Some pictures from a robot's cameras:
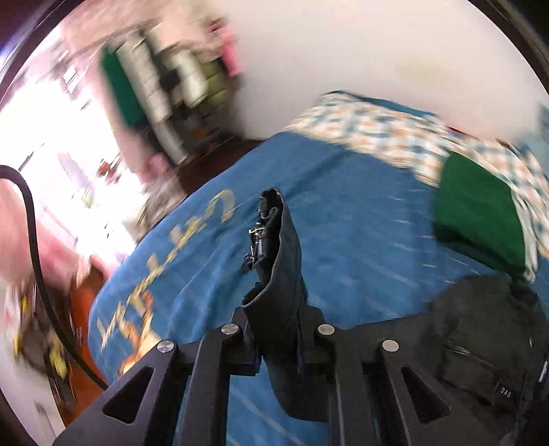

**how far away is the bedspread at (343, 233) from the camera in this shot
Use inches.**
14.7 inches

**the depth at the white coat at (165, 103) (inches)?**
34.1 inches

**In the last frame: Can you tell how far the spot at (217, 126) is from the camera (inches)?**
64.7 inches

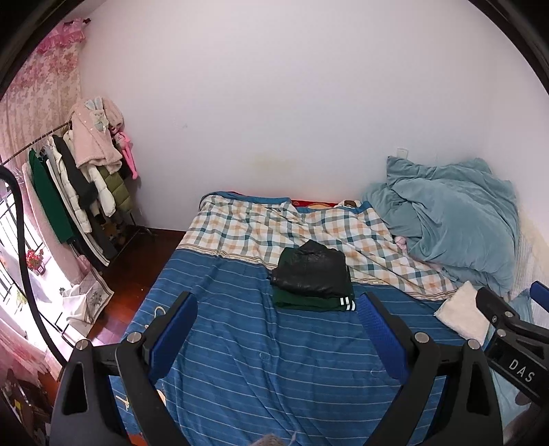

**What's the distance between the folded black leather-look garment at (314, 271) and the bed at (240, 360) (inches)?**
19.0 inches

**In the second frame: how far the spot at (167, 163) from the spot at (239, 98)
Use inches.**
34.2 inches

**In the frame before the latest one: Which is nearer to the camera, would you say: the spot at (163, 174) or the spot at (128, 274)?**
the spot at (128, 274)

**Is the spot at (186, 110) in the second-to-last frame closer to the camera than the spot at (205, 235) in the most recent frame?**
yes

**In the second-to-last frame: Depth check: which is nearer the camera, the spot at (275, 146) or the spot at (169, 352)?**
the spot at (169, 352)

